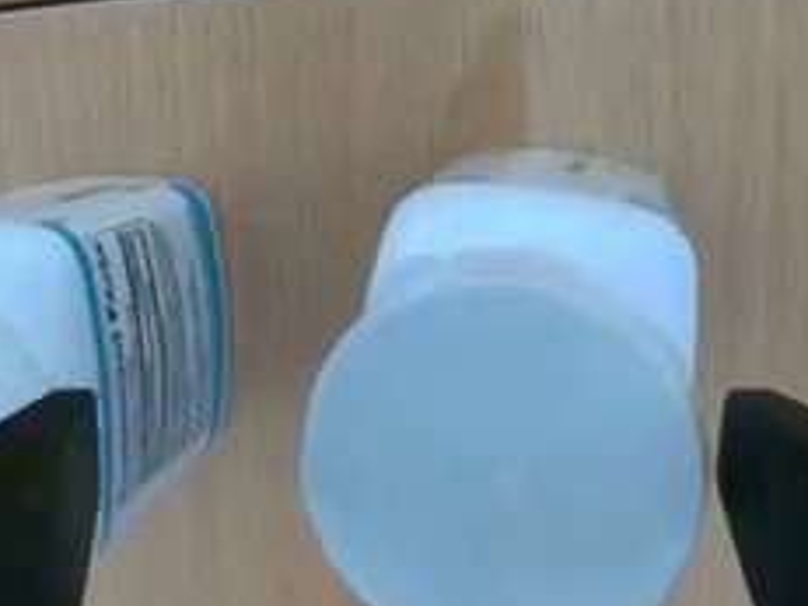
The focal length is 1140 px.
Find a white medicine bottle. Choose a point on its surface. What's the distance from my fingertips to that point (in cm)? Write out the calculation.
Where the fingertips would meet: at (424, 433), depth ~ 10.9 cm
White medicine bottle: at (494, 457), depth ~ 10.9 cm
Ahead = object depth - fingertip depth = 10.9 - 10.9 = 0.0 cm
Right of the fingertips ~ 0.7 cm
Down from the fingertips ~ 0.2 cm
Straight-line distance = sqrt(ahead**2 + right**2 + down**2) = sqrt(0.0**2 + 0.7**2 + 0.2**2) = 0.7 cm
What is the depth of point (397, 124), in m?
0.191
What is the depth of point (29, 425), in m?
0.093
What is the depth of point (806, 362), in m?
0.181
